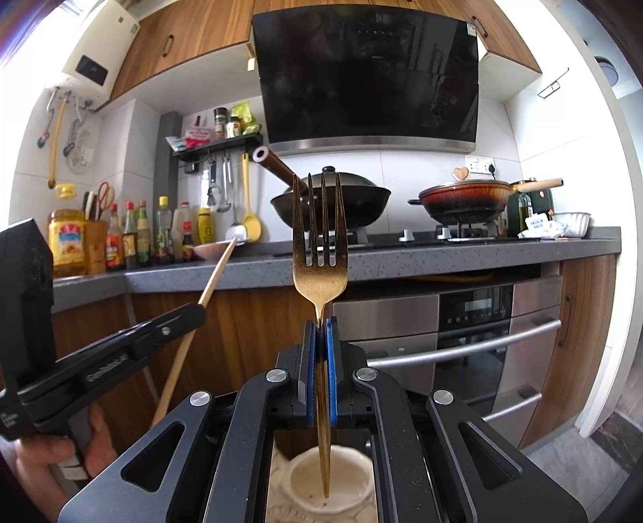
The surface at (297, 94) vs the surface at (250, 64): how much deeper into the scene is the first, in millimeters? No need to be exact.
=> 128 mm.
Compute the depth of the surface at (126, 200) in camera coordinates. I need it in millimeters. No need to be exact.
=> 737 mm.
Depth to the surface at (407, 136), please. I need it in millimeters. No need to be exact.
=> 868 mm.
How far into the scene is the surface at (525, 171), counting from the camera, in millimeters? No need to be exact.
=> 871 mm.
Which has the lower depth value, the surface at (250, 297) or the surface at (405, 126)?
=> The surface at (250, 297).
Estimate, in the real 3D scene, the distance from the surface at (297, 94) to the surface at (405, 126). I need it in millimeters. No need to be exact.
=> 439 mm.
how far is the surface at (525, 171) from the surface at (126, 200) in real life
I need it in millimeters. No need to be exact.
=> 1832 mm.
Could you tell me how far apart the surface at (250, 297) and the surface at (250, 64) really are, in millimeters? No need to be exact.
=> 807 mm.
